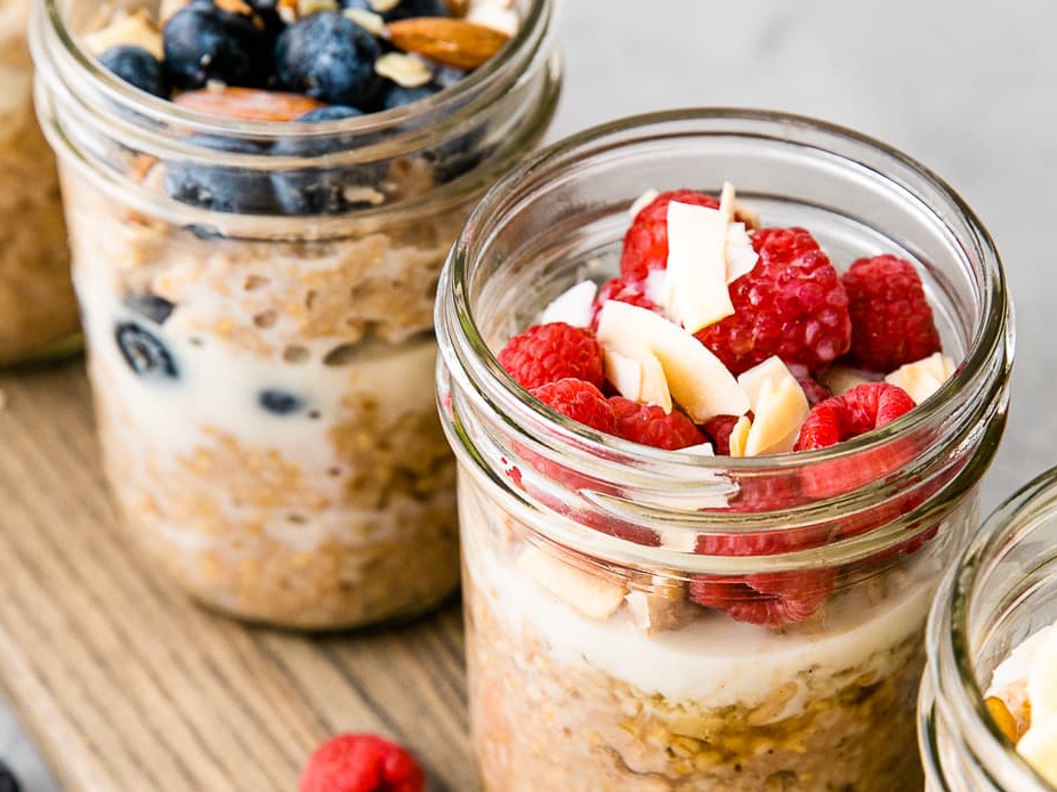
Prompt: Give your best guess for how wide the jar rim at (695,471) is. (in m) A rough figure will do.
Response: 0.07 m.

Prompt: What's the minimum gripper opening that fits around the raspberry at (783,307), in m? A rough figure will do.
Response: 0.02 m.

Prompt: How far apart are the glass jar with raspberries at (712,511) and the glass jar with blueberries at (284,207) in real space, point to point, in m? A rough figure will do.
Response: 0.09 m.

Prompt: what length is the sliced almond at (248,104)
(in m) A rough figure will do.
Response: 0.02 m.

